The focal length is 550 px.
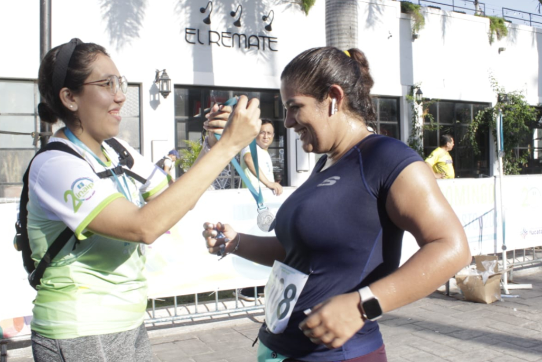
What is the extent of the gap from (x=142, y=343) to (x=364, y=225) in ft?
3.27

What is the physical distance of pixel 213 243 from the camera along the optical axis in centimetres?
231

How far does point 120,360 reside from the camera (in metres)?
1.94

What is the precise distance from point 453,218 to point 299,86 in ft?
2.25

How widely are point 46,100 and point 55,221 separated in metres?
0.46

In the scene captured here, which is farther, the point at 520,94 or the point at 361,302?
the point at 520,94

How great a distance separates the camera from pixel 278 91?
15.8m

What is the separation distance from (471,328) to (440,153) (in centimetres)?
523

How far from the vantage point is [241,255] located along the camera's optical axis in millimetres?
2401

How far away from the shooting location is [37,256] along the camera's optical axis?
1949mm

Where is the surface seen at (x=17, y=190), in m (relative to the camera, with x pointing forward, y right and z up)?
(12.63, -5.75, -0.21)

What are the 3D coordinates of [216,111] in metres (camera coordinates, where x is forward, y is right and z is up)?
(2.09, -0.21, 0.26)

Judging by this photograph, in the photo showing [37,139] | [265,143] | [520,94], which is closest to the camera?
[37,139]

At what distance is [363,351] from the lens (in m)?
1.77

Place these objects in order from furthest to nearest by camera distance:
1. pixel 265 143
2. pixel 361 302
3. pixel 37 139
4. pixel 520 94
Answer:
pixel 520 94
pixel 265 143
pixel 37 139
pixel 361 302

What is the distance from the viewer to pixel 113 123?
2.03 metres

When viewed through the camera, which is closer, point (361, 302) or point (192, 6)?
point (361, 302)

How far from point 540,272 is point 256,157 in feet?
23.2

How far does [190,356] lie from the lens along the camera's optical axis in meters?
4.76

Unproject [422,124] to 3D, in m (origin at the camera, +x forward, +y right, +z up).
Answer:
(17.70, 4.98, 1.85)

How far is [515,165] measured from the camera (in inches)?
758

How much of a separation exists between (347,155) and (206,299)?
17.7 feet

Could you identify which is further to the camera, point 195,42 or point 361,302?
point 195,42
